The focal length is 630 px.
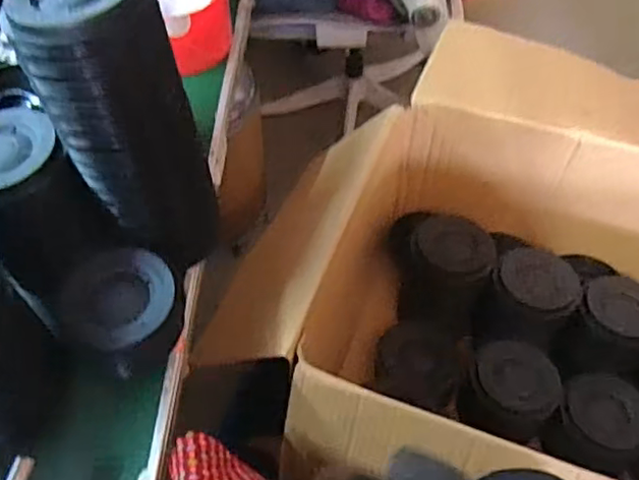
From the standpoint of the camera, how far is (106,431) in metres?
0.590

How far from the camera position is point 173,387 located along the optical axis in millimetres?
621

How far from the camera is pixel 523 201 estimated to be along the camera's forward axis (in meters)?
1.048

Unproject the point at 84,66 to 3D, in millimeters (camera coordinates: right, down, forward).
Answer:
(-193, -143, 505)

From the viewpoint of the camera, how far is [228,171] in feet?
4.875

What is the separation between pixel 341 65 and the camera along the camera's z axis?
1.811 meters

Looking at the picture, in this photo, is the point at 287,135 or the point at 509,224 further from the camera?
the point at 287,135

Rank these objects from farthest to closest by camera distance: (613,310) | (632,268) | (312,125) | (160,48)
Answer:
(312,125) → (632,268) → (613,310) → (160,48)

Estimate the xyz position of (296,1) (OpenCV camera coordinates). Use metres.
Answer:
(-0.052, -0.542, 1.412)

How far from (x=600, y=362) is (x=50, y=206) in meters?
0.778

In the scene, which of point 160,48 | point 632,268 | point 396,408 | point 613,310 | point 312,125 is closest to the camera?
point 160,48

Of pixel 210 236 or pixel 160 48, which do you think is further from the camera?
pixel 210 236

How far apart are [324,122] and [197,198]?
1.271m

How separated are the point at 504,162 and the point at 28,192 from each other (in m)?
0.683

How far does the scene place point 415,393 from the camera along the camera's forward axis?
3.189 ft

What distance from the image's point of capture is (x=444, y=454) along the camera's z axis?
2.101ft

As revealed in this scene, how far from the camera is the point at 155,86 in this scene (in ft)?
1.841

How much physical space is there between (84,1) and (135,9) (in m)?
0.040

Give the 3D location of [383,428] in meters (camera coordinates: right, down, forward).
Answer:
(0.065, 0.195, 0.663)

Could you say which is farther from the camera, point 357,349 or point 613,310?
point 357,349

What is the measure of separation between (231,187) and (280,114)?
1.610 ft

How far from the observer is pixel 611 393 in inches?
36.50

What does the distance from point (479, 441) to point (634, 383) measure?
0.408 meters
